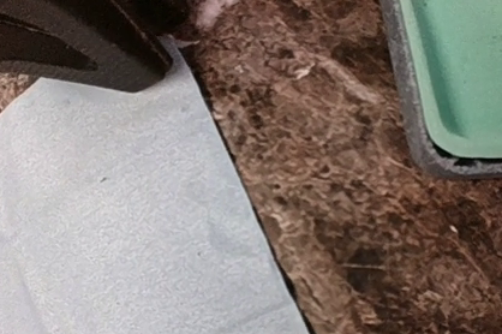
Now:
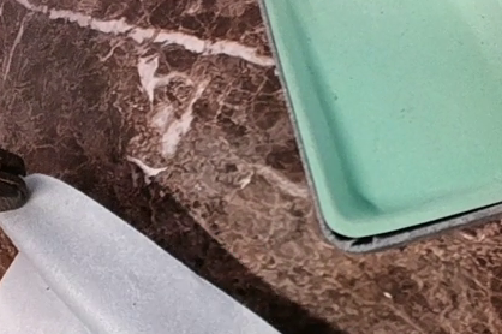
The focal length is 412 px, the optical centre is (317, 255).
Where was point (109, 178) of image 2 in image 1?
hidden
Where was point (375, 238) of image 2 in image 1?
[478, 162]
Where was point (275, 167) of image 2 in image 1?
[342, 63]
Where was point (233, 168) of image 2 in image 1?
[289, 55]
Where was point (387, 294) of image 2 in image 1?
[453, 228]
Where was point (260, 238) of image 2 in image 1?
[313, 140]
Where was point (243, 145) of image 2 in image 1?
[304, 31]
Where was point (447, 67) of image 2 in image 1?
out of view
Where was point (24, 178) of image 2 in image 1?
moved
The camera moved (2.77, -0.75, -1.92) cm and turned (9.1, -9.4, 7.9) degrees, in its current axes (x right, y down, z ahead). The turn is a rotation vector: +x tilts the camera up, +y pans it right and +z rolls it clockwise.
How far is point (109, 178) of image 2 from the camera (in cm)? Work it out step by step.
Same point in image 1: hidden, so can't triangulate
Depth ~ 12.7 cm
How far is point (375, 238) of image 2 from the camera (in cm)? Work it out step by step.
Same point in image 1: (478, 162)
Lens distortion: too large to triangulate
Depth ~ 8.8 cm
